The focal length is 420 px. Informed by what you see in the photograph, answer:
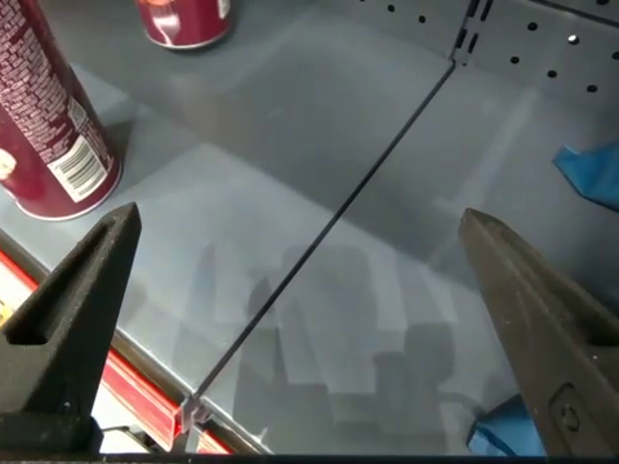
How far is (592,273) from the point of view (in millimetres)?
245

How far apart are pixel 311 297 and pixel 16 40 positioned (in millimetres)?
179

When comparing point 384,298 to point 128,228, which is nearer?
point 128,228

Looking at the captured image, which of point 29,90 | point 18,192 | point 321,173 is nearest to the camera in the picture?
point 29,90

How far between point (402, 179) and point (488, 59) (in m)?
0.11

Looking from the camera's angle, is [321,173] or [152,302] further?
[321,173]

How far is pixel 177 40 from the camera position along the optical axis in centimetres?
30.9

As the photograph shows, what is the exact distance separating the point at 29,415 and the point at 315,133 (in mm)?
257

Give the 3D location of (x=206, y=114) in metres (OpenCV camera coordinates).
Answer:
(-0.074, -0.085, 0.300)

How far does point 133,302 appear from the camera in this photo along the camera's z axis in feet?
0.73

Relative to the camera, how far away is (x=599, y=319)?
0.292 feet

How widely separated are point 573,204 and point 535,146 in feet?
0.16

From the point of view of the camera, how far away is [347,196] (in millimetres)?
267

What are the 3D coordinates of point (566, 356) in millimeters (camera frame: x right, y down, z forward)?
(49, 24, 85)

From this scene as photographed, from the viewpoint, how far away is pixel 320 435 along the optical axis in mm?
196

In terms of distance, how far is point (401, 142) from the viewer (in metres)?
0.29

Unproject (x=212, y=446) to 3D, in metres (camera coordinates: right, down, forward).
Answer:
(-0.045, 0.099, 0.192)

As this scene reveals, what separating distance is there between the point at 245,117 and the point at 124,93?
0.324 feet

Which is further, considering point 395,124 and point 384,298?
point 395,124

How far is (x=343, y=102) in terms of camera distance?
1.019 ft

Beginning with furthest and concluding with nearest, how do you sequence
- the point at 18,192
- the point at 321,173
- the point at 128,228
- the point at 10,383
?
the point at 321,173
the point at 18,192
the point at 128,228
the point at 10,383

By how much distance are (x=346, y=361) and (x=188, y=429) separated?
8.3 cm

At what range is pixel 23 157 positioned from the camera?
0.20 m
